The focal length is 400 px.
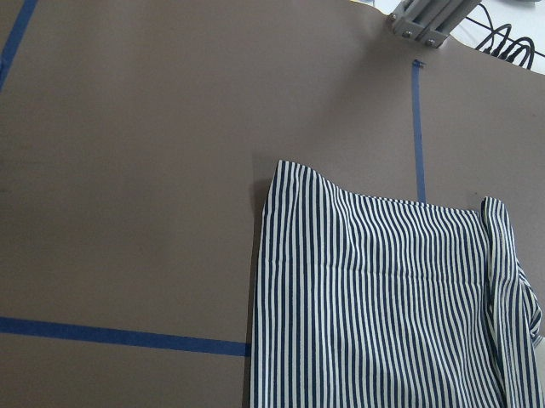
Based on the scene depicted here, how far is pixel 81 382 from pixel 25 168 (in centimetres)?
16.2

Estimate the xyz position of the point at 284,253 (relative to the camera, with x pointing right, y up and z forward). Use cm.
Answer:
(1.0, -4.0, 33.7)

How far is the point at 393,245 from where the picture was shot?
0.374 meters

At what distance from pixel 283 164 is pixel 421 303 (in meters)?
0.181

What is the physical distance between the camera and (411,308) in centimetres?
36.2

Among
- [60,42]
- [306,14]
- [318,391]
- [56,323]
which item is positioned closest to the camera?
[56,323]

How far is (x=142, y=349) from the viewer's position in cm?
28.4

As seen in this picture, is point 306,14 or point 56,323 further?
point 306,14

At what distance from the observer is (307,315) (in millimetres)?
326

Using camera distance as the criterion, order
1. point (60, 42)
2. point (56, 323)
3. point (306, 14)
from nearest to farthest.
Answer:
point (56, 323)
point (60, 42)
point (306, 14)

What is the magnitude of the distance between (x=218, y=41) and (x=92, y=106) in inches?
5.58

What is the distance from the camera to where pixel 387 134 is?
42.7cm

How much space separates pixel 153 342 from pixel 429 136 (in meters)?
0.355

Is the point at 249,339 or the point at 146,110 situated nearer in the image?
the point at 249,339

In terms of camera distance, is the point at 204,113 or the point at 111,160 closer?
the point at 111,160

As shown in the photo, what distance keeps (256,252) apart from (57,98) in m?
0.208

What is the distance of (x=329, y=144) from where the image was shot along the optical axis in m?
0.398

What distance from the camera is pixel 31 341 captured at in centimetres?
26.5

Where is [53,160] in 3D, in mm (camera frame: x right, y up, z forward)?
(-171, 36, 308)

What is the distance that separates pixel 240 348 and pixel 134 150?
184 millimetres

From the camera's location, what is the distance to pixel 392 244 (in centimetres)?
37.4

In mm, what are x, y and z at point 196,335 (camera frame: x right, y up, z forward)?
(-58, -98, 299)

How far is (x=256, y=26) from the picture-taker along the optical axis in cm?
41.8
